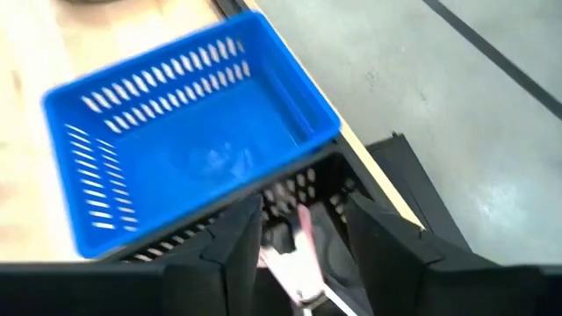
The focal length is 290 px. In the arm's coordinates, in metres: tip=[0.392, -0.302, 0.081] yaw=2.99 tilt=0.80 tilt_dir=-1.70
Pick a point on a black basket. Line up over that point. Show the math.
Black basket: pixel (303, 183)
Going straight down, the gripper lands at: (299, 241)
Offset right in the picture ≈ 0.002 m
Offset up in the picture ≈ 0.030 m
Picture right, in the arm's axes = (cos(yaw), sin(yaw)) = (cos(2.99), sin(2.99)) = (-0.989, 0.151)
Picture up, in the arm's axes = (-sin(yaw), cos(yaw)) = (-0.151, -0.989)
Move = offset right · picture right + offset up · picture up = 0.002 · (-0.989, 0.151) + 0.030 · (-0.151, -0.989) = (-0.007, -0.029) m
Goal = tip + move = (0.392, -0.302) + (-0.007, -0.029) = (0.385, -0.331) m
Length of the move = √((-0.007)² + (-0.029)²) = 0.030 m
Lined up before moving (within 0.02 m)? 0.030 ≥ 0.02, so no
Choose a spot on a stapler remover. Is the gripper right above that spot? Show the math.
Stapler remover: pixel (296, 262)
Going straight down, the gripper lands at: (299, 241)
Offset right in the picture ≈ -0.003 m
Offset up in the picture ≈ -0.013 m
Picture right, in the arm's axes = (cos(yaw), sin(yaw)) = (cos(2.99), sin(2.99)) = (-0.989, 0.151)
Picture up, in the arm's axes = (-sin(yaw), cos(yaw)) = (-0.151, -0.989)
Move = offset right · picture right + offset up · picture up = -0.003 · (-0.989, 0.151) + (-0.013) · (-0.151, -0.989) = (0.005, 0.012) m
Goal = tip + move = (0.392, -0.302) + (0.005, 0.012) = (0.397, -0.290) m
Length of the move = √(0.005² + 0.012²) = 0.013 m
Lined up (within 0.02 m)? 0.013 < 0.02, so yes
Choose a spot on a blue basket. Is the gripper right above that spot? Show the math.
Blue basket: pixel (176, 132)
Going straight down, the gripper lands at: (299, 241)
Offset right in the picture ≈ -0.094 m
Offset up in the picture ≈ 0.085 m
Picture right, in the arm's axes = (cos(yaw), sin(yaw)) = (cos(2.99), sin(2.99)) = (-0.989, 0.151)
Picture up, in the arm's axes = (-sin(yaw), cos(yaw)) = (-0.151, -0.989)
Move = offset right · picture right + offset up · picture up = -0.094 · (-0.989, 0.151) + 0.085 · (-0.151, -0.989) = (0.080, -0.098) m
Goal = tip + move = (0.392, -0.302) + (0.080, -0.098) = (0.472, -0.400) m
Length of the move = √(0.080² + (-0.098)²) = 0.127 m
Lined up (within 0.02 m)? 0.127 ≥ 0.02, so no
